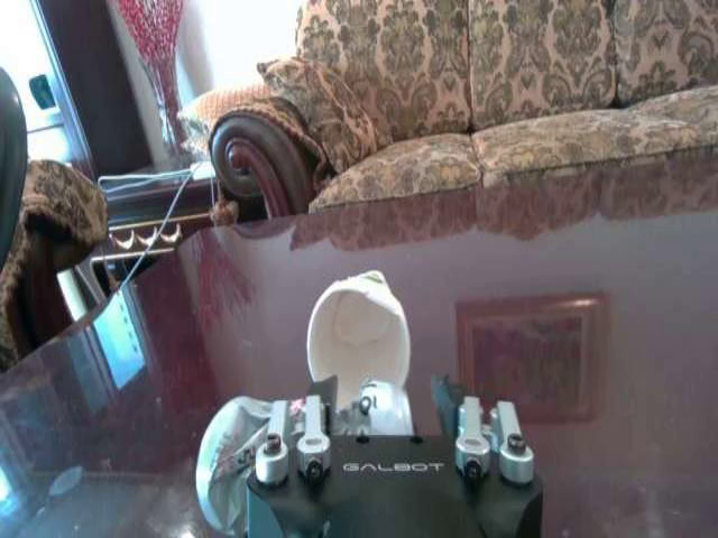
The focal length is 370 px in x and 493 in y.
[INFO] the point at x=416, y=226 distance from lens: 62.6 cm.
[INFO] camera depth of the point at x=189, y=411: 33.6 cm.
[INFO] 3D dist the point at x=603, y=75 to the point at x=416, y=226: 128.1 cm.
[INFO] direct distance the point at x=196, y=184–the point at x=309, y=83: 51.0 cm.
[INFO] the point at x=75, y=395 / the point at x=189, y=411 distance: 15.3 cm.
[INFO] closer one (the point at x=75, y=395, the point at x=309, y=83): The point at x=75, y=395.
